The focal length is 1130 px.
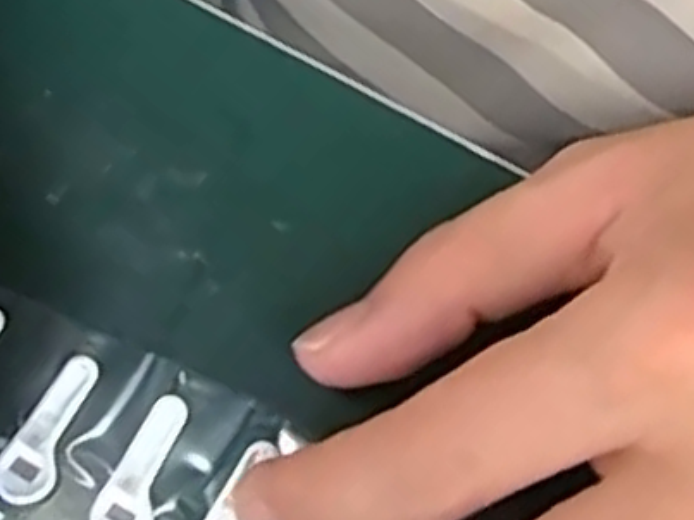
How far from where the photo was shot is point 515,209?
0.200 m

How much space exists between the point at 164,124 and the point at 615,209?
0.092 metres

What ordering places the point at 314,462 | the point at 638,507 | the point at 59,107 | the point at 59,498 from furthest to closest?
1. the point at 59,107
2. the point at 59,498
3. the point at 314,462
4. the point at 638,507

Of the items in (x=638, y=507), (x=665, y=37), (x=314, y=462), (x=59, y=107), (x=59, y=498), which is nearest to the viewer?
(x=638, y=507)

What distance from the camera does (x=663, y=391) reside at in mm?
155

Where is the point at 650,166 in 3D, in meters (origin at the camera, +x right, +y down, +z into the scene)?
(0.051, -0.016, 0.191)

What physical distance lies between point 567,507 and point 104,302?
3.88 inches

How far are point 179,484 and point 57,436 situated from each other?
0.024 metres

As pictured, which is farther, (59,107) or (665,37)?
(665,37)

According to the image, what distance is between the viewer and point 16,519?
0.673 ft

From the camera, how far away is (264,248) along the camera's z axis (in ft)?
0.721

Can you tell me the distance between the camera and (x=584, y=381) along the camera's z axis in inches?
6.27

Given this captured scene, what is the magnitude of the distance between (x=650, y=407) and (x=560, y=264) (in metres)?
0.045

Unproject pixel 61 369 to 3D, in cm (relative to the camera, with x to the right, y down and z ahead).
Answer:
(-5.3, 2.0, 21.2)

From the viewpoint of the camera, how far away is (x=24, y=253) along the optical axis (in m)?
0.219

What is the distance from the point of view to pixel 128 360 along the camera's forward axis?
213 mm

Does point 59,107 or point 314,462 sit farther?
point 59,107

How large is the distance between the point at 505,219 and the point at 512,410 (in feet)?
0.151

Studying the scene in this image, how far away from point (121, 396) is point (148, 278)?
0.077 ft

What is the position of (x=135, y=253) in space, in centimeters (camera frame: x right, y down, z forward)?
(-4.1, -0.1, 22.0)

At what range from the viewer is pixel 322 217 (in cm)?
22.1

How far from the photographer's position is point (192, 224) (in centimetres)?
22.2

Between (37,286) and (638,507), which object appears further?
(37,286)
